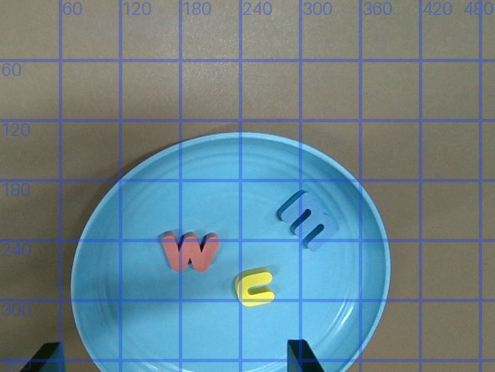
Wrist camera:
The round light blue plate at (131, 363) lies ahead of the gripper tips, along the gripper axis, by 8.0 centimeters.
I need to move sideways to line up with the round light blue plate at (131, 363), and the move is 3.5 centimeters left.
